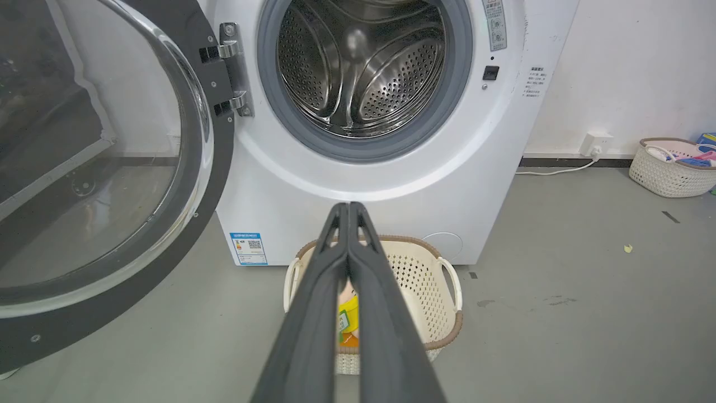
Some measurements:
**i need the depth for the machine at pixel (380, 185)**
558 millimeters

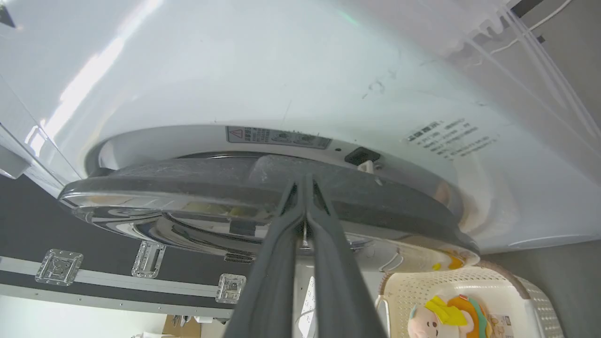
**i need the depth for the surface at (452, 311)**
426 millimeters

